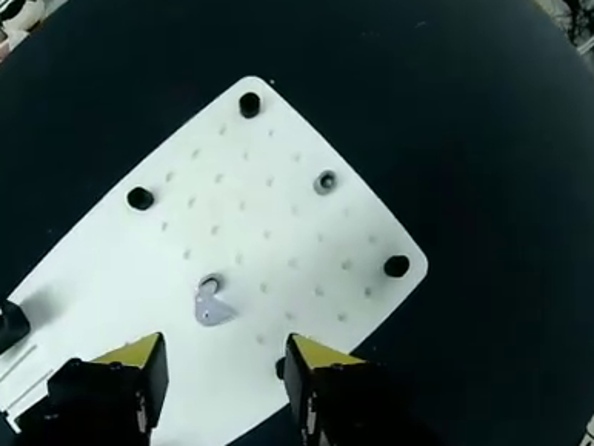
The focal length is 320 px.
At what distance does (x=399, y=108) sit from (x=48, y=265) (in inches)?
9.67

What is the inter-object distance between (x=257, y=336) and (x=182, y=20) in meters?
0.22

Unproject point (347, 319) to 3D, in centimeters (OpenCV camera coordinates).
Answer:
(2.9, 5.2, 17.3)

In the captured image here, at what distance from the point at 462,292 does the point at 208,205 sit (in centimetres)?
16.8

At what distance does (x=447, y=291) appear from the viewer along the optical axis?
0.19 meters

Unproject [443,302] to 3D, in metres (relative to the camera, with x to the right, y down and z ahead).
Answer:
(0.095, 0.049, 0.188)

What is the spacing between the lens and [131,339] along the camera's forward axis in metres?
0.16

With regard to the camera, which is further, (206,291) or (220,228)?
(220,228)

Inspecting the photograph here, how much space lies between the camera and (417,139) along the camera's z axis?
19.8 centimetres

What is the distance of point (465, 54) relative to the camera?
21.4cm

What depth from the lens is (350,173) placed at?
0.597 ft

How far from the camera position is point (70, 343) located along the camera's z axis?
0.15m

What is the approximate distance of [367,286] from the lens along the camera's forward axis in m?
0.18

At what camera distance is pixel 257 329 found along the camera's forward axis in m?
0.17

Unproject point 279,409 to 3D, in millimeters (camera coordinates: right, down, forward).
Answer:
(-5, 109, 168)

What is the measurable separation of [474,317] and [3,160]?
0.35 metres

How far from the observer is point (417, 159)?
0.20 metres

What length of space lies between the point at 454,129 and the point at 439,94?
27 millimetres

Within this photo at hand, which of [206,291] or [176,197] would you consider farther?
[176,197]

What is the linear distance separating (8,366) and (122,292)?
0.12 meters
